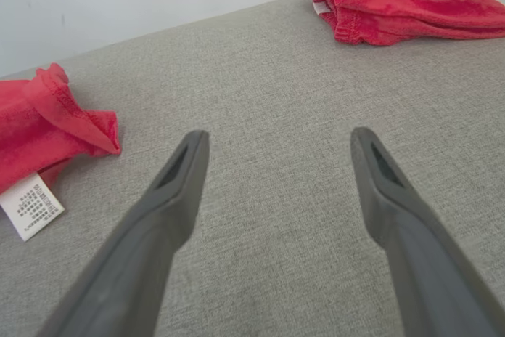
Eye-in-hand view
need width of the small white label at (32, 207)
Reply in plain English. 2.6 cm
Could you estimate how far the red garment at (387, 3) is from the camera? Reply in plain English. Somewhere near 27.5 cm.
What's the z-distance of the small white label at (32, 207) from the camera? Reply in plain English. I'd estimate 19.8 cm.
